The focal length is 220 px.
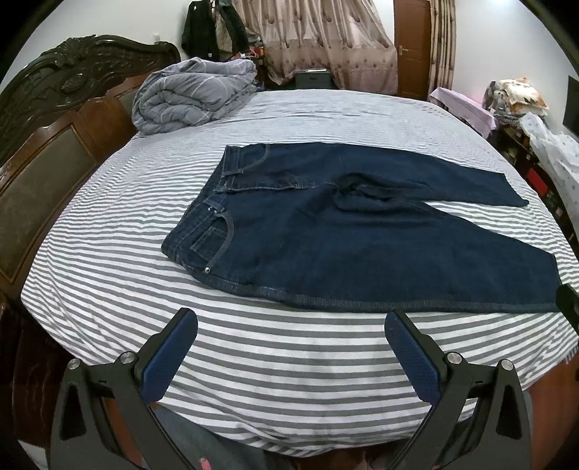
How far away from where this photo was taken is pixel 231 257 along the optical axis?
0.33 meters

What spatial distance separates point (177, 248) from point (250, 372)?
0.763 ft

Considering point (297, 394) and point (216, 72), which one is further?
point (216, 72)

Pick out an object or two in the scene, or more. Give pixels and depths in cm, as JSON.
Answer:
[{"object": "waistband", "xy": [187, 231], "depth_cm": 36.4}]

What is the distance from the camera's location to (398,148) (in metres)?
0.56

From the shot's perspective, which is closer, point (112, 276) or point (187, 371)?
point (187, 371)

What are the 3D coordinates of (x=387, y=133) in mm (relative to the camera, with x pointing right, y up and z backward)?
(344, 390, -642)

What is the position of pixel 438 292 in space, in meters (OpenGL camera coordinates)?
(0.226, -0.071, -0.273)

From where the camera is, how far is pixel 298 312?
28.0 cm

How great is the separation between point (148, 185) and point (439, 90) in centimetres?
327.4

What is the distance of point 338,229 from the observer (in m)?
0.36

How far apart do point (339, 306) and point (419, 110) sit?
4.101ft

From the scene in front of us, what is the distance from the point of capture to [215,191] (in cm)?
44.1

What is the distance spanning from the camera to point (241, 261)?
0.33 m

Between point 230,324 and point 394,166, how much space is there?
18.98 inches

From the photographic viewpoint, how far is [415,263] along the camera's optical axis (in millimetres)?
309

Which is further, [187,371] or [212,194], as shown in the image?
[212,194]

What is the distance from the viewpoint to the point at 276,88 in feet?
9.12
